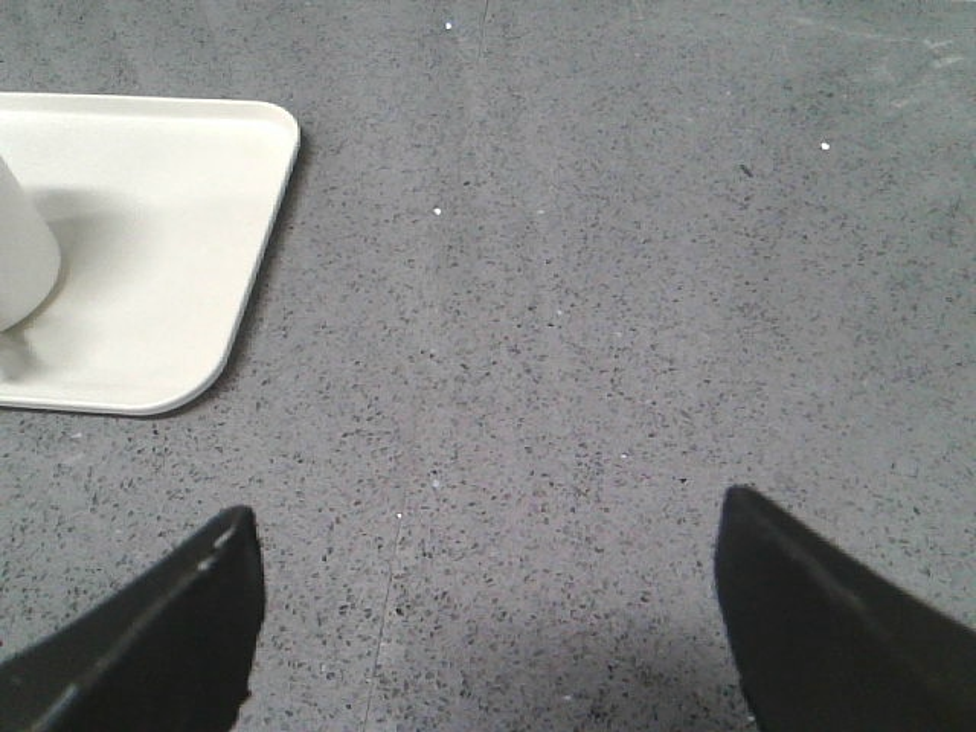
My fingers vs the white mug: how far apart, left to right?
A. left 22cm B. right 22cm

A

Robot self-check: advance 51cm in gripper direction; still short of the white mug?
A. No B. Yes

A

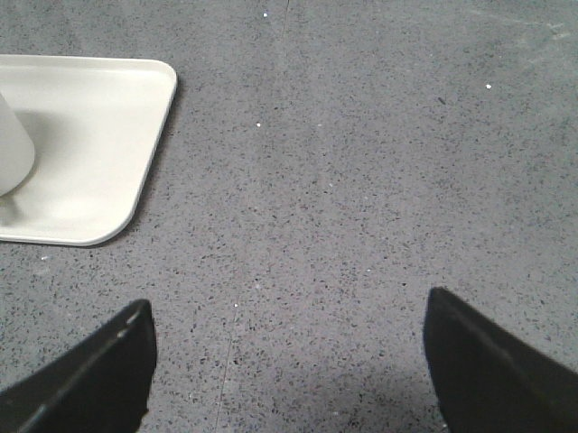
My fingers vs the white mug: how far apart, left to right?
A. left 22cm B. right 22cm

A

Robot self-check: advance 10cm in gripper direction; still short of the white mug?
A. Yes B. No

A

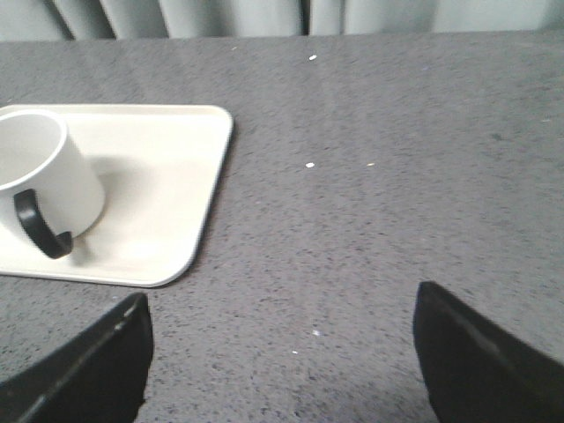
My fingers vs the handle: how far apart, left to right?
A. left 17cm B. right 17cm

A

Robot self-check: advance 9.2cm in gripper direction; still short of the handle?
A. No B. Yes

B

